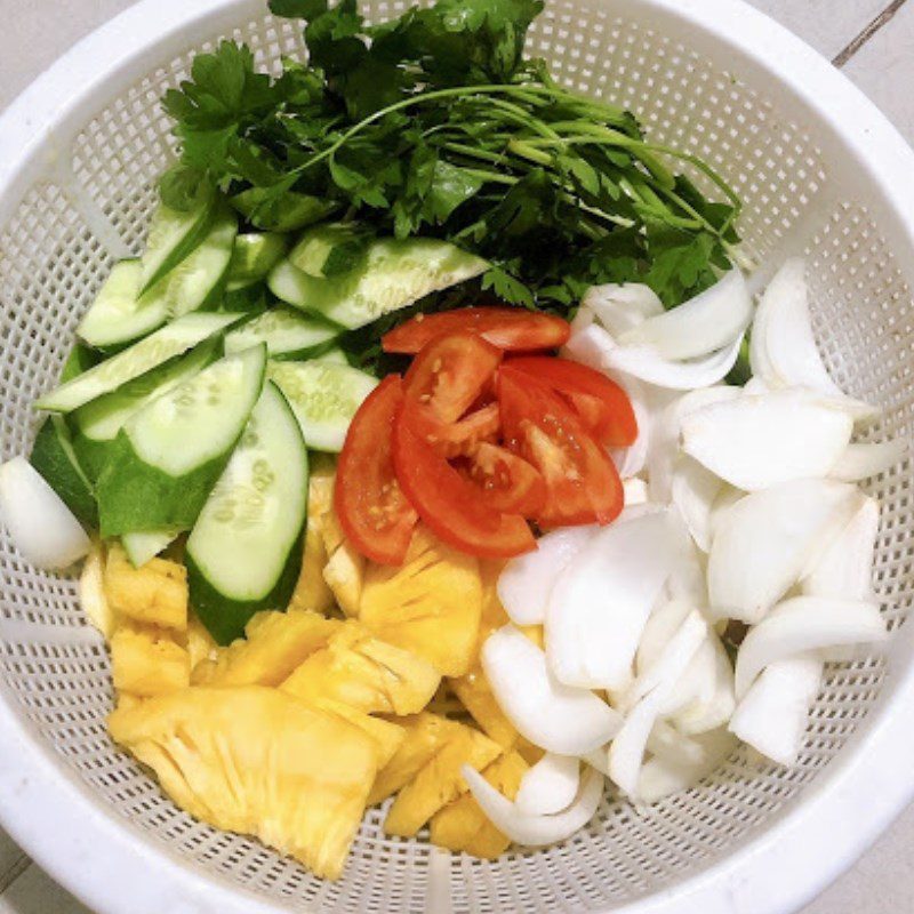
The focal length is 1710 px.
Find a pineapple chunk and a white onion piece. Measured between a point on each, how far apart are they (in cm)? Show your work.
Pineapple chunk: pixel (257, 766), depth ≈ 50.6 cm
White onion piece: pixel (652, 704), depth ≈ 52.3 cm
Gap across the image ≈ 12.0 cm
Depth gap = 52.3 − 50.6 = 1.7 cm
Straight-line distance = √(gap across the image² + depth gap²) = √(12.0² + 1.7²) = 12.1 cm
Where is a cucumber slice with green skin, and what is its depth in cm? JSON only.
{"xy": [253, 523], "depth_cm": 54.1}
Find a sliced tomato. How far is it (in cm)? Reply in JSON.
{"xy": [375, 480], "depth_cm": 54.6}
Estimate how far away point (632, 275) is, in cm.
56.2
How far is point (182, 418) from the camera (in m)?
0.54
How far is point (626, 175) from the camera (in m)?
0.55
